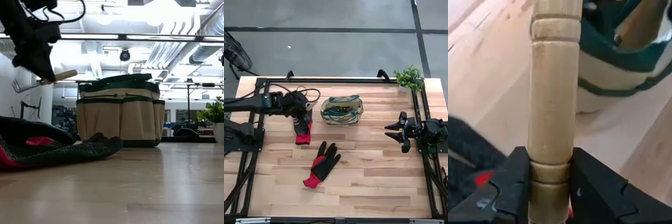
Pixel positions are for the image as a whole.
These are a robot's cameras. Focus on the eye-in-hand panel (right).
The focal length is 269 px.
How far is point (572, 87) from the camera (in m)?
0.095
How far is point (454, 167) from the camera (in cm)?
24.3
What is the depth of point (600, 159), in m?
0.263
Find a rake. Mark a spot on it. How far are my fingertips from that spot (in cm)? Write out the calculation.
Where the fingertips would meet: pixel (548, 165), depth ≈ 11.0 cm
Rake: pixel (554, 101), depth ≈ 9.4 cm
Forward = object depth - fingertip depth = 9.4 - 11.0 = -1.6 cm
Right of the fingertips ≈ 0.1 cm
Down from the fingertips ≈ -2.5 cm
Total distance = √(forward² + right² + down²) = √((-1.6)² + 0.1² + (-2.5)²) = 3.0 cm
